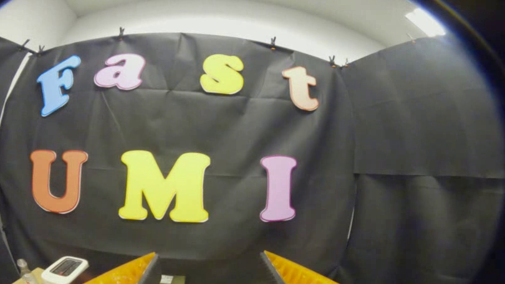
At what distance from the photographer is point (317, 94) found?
977 millimetres

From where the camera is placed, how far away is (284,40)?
103.4 cm

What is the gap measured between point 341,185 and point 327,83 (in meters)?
0.615

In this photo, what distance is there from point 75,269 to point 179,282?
16.24 inches

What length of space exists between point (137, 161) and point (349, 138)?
993mm

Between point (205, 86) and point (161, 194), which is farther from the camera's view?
point (205, 86)

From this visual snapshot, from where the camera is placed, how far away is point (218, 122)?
81.6 cm

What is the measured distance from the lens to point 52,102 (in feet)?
1.905

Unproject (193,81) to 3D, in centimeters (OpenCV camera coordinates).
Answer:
(-24.3, -31.6, 82.1)

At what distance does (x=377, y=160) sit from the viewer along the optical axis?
814mm

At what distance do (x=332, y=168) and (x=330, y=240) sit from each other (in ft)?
1.283

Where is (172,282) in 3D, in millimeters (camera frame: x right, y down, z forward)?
(-215, 462, 407)

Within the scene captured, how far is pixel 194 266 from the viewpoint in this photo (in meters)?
0.611

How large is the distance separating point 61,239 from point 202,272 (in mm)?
648

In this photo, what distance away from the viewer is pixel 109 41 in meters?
0.748

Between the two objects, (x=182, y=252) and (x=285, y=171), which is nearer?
(x=182, y=252)

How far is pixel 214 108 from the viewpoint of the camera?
82.3 cm

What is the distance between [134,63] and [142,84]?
6.19 inches

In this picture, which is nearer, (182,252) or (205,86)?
(182,252)

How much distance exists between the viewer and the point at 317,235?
0.794 m

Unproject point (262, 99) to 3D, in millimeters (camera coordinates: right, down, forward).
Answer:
(49, -219, 892)
